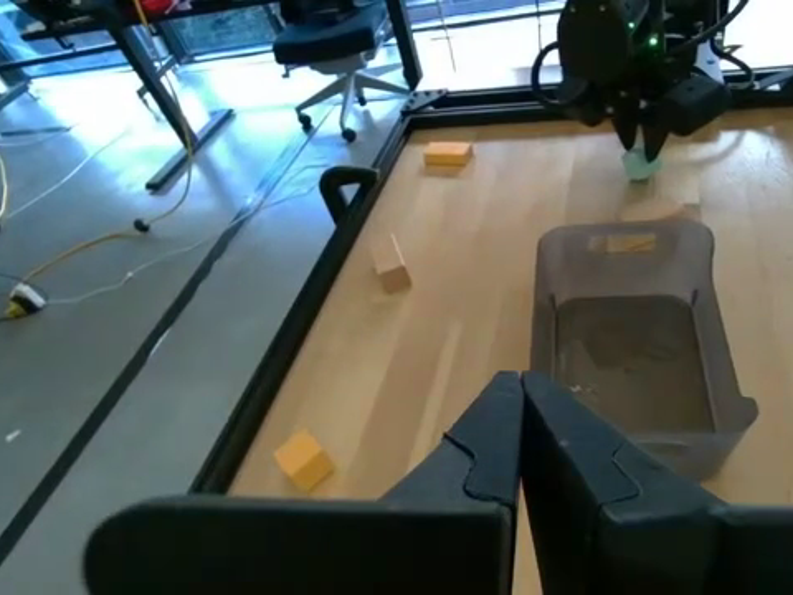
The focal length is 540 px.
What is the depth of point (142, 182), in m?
2.884
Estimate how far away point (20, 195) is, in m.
3.050
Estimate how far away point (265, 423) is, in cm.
48.2
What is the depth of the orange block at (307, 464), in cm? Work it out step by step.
Actual span ≈ 4.1 cm
Endpoints: (288, 441), (321, 480)
Span in the image = √((321 - 288)² + (480 - 441)²) = 51 px
Depth = focal length · actual span / span in the image = 540 · 4.1 / 51 = 43.4 cm
